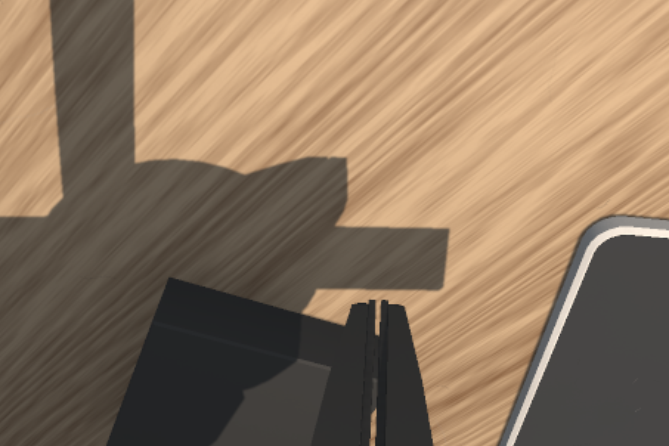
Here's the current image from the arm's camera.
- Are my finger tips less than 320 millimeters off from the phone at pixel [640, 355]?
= Yep.
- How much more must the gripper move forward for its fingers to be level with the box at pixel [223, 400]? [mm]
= 38
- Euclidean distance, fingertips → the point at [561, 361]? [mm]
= 124
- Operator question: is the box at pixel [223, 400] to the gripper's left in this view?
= Yep.
